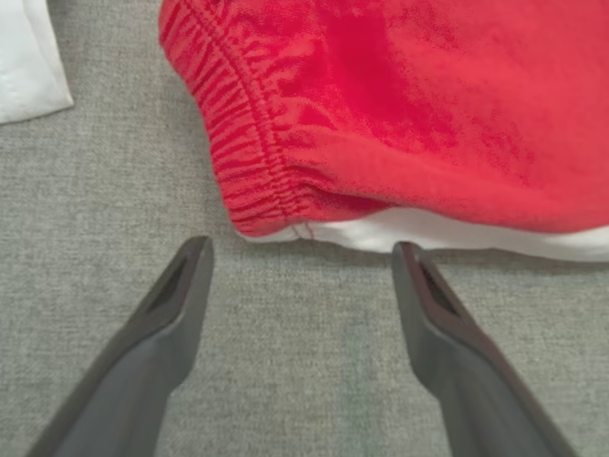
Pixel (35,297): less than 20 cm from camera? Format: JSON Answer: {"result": true}
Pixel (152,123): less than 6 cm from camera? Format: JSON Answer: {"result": false}
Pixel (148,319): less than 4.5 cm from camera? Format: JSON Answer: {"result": false}
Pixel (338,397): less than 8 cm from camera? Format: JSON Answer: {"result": false}
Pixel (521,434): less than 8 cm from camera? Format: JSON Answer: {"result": true}
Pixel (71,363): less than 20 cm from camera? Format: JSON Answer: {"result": true}
